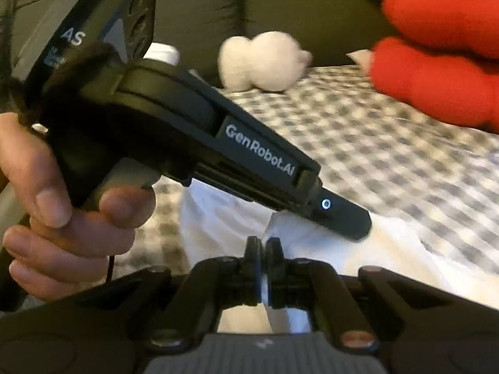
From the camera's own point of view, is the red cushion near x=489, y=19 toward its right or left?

right

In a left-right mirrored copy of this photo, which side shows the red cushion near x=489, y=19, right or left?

left

